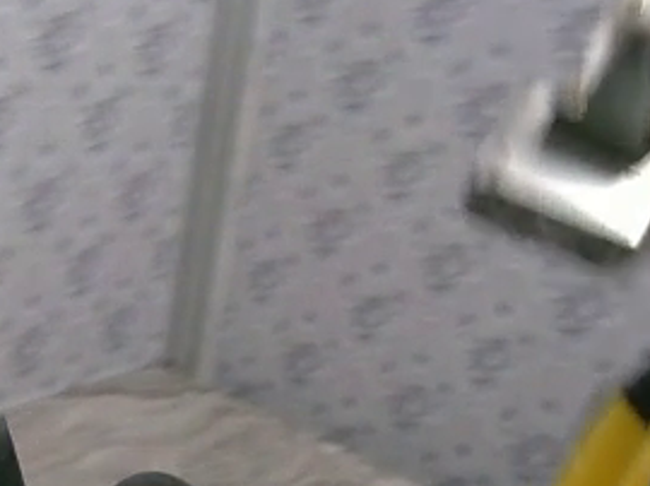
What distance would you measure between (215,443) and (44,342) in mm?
176

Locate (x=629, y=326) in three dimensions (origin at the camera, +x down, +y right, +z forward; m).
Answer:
(0.064, 0.222, 0.742)

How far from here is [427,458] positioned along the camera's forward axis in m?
0.840

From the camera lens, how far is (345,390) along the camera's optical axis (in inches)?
34.56

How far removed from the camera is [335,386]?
882 millimetres

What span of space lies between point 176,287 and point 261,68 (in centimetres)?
22.4

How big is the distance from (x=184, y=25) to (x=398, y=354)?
347 mm

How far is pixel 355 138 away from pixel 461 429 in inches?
10.49

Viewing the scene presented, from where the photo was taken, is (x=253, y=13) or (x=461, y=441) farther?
(x=253, y=13)

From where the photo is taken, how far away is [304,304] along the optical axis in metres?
0.897

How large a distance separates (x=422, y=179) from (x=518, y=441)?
0.230 meters

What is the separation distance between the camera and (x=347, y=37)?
33.53 inches

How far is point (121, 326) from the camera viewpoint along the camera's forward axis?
0.882 metres

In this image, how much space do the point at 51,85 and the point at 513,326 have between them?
414 mm

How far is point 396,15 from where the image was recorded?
82.7 cm

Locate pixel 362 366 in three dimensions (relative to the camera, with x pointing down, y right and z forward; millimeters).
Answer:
(112, 33, 866)

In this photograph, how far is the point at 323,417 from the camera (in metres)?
0.893

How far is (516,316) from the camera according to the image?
0.788 m

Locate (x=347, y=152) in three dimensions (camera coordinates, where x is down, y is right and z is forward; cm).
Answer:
(-7.7, 1.7, 86.0)
